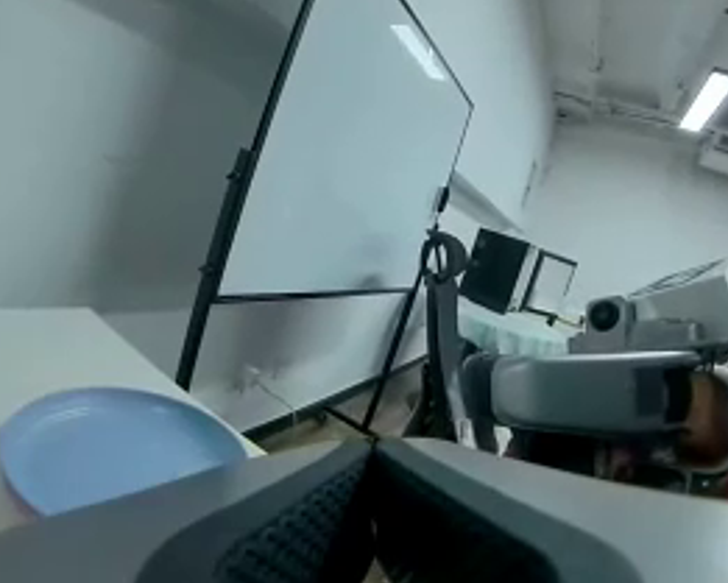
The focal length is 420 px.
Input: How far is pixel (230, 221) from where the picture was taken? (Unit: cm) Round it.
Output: Approximately 83 centimetres
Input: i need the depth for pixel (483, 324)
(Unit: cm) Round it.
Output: Approximately 219 centimetres
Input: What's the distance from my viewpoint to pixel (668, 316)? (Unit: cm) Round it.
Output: Approximately 20 centimetres
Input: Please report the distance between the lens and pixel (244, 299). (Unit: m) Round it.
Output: Approximately 0.95 metres
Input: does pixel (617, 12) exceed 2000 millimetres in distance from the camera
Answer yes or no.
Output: Yes
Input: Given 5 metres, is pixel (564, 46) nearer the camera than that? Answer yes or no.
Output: Yes
